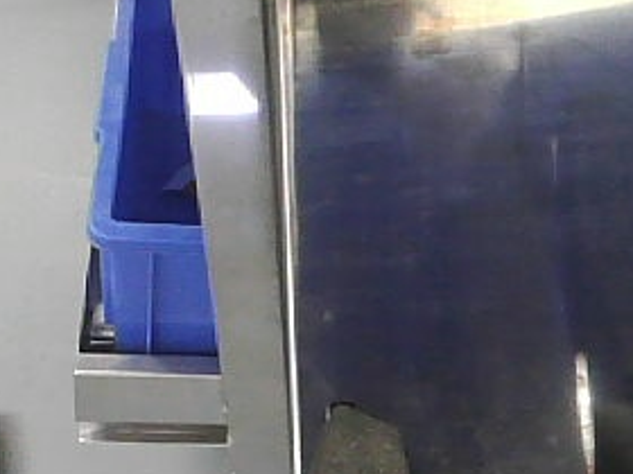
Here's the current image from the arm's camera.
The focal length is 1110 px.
the blue bin at pixel [157, 163] distance to camera: 101.5 cm
more distant of the surface at [252, 14] / the surface at [319, 294]: The surface at [252, 14]
viewer distance to the surface at [19, 423]: 131.7 cm
direct distance the blue bin at pixel [157, 163]–the surface at [125, 16]: 13.7 cm
foreground pick, the surface at [245, 116] vs the surface at [462, 127]: The surface at [462, 127]
the surface at [252, 472] distance from viewpoint: 89.3 cm
the surface at [125, 16] distance from viewpoint: 101.1 cm
distance from the surface at [252, 14] to the surface at [19, 423]: 86.4 cm
